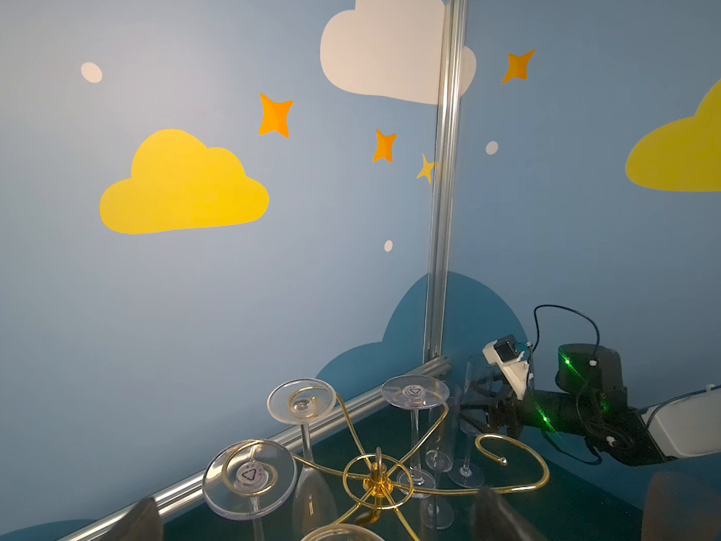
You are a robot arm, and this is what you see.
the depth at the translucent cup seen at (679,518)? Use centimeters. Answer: Somewhere near 52 cm.
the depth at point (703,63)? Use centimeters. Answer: Somewhere near 56 cm.
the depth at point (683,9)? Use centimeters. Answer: Somewhere near 57 cm.
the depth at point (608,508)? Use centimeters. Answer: Somewhere near 64 cm.
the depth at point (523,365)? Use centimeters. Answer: Somewhere near 56 cm.
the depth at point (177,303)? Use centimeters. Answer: Somewhere near 49 cm.
